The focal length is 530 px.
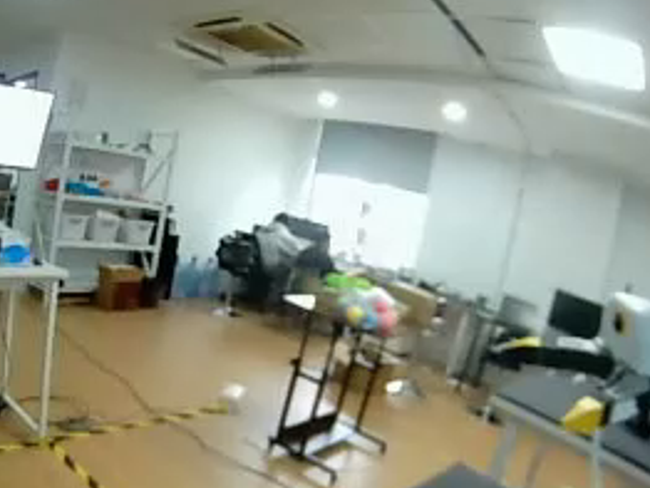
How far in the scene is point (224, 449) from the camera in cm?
224.6

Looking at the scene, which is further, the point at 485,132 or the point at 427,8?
the point at 485,132

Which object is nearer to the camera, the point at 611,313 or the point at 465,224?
the point at 611,313

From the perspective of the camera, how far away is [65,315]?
12.433 ft

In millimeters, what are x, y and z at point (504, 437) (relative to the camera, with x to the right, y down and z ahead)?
(585, 549, 1501)

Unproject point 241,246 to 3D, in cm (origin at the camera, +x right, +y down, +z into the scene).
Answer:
(-82.5, 2.4, 525.5)

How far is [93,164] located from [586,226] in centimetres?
446.4

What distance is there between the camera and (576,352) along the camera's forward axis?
0.54 meters

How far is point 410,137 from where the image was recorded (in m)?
5.42

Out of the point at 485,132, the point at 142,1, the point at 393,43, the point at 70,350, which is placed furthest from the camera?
the point at 485,132

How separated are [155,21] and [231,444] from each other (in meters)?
3.33

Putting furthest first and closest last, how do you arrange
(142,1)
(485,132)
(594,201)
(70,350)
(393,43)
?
(485,132)
(594,201)
(393,43)
(142,1)
(70,350)

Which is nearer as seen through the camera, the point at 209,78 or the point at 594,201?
the point at 594,201

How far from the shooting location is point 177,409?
255.2 centimetres

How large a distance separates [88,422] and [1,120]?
1426mm

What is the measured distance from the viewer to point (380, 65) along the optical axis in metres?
4.36

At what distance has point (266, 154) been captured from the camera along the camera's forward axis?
595.5 cm

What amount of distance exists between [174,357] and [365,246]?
2653mm

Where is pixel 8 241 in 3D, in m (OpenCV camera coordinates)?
(-1.174, -0.064, 1.746)

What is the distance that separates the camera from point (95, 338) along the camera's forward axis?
3389 millimetres

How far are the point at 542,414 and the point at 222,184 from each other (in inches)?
181.69

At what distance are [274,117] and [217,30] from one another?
193.9cm

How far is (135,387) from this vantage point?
2702mm
